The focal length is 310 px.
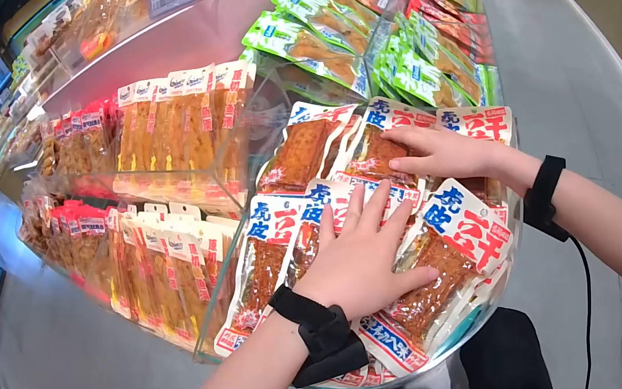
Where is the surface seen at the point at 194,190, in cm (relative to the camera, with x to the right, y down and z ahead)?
(-15.2, -0.7, 38.7)

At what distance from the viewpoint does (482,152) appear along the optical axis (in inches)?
10.44

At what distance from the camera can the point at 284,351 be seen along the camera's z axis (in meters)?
0.20

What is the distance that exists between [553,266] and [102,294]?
1010mm

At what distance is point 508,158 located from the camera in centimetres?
25.0

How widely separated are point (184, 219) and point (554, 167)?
1.431ft

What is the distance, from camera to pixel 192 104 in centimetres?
35.6

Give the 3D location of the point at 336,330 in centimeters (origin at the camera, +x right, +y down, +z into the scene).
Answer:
(1.6, 9.5, 20.5)

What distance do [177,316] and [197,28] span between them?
38.5 cm

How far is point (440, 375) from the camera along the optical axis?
0.66 m

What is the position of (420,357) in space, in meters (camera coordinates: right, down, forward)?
(0.097, 0.149, 0.245)

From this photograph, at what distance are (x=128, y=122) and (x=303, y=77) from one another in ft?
0.98

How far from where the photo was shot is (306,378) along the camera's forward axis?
8.76 inches

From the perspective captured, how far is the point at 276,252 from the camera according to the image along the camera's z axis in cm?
32.6

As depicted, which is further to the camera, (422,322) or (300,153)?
(300,153)

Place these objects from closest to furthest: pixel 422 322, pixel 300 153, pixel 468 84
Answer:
pixel 422 322, pixel 300 153, pixel 468 84

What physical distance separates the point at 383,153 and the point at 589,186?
0.23 m

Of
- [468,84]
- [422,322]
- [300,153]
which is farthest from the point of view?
[468,84]

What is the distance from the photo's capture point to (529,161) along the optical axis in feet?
0.79

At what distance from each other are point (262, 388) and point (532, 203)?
0.29m

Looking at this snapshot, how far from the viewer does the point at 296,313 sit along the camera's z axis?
21.1 cm
